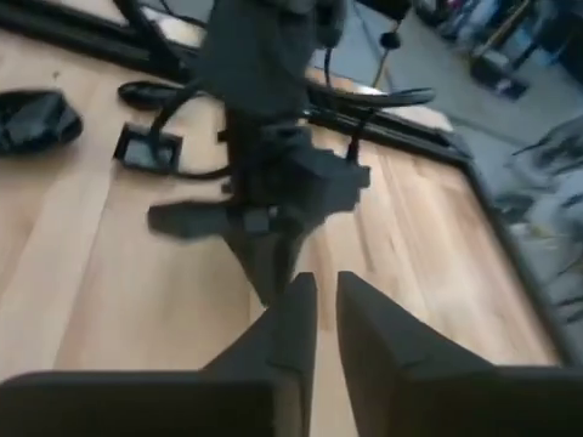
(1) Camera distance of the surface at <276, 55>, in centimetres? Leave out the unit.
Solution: 21.0
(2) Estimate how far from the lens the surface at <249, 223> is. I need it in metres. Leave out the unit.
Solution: 0.275
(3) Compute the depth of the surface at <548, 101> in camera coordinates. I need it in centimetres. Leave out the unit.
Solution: 453.1
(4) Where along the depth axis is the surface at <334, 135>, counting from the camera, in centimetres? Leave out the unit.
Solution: 59.6
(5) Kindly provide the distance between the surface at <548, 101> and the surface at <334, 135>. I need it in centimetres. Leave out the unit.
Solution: 504.6
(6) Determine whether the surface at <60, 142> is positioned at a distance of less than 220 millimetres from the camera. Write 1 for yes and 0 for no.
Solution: 0
